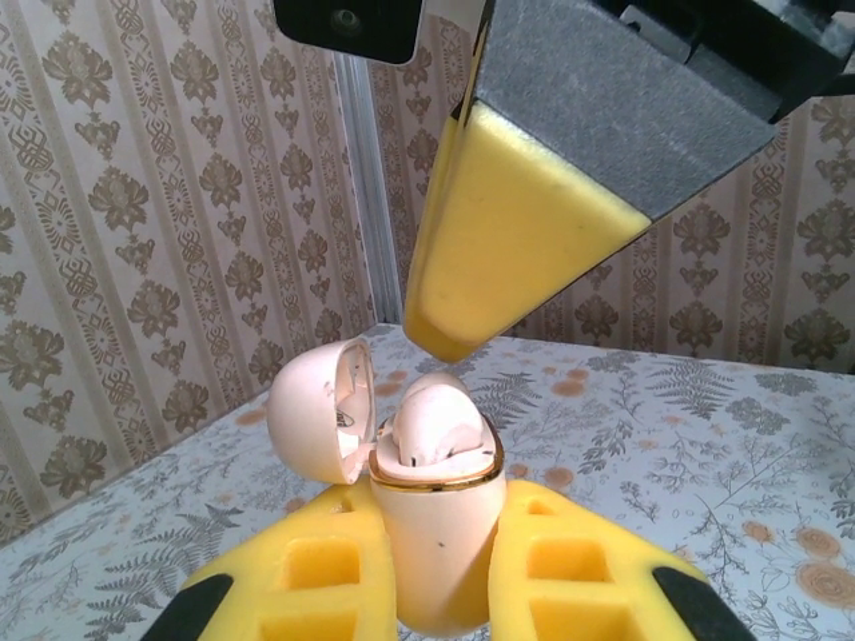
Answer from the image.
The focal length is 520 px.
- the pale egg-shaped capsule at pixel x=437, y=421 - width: 1.3cm
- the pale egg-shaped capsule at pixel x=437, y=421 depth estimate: 8.1cm
